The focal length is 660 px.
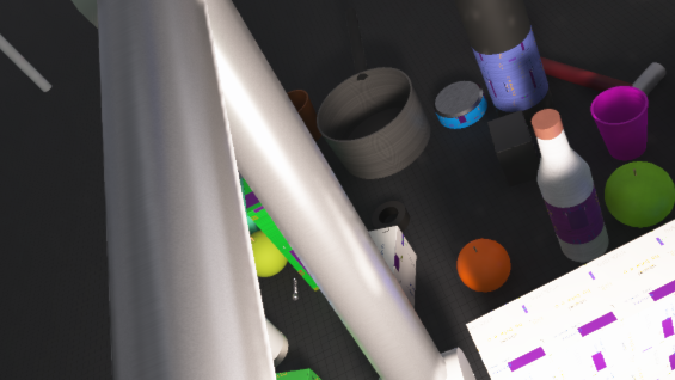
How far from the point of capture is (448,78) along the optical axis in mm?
1166

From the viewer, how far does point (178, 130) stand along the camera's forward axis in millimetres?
283

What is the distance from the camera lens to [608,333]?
46.6 cm

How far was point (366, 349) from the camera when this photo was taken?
1.833ft

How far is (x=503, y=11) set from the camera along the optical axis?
33.70 inches

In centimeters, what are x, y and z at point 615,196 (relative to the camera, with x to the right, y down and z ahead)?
(33.9, 0.8, 78.1)

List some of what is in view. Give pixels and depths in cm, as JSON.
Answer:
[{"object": "box", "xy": [514, 148], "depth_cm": 89.1}, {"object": "cup", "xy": [619, 110], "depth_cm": 88.5}, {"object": "can", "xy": [460, 104], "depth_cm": 105.4}]

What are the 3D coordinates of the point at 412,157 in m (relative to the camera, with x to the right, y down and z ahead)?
(0.124, -0.054, 1.065)

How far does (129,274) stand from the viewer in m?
0.25

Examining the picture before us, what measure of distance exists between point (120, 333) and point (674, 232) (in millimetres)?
413

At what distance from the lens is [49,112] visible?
5.932 ft

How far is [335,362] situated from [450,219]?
10.35 inches

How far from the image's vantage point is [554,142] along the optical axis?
68.7 cm
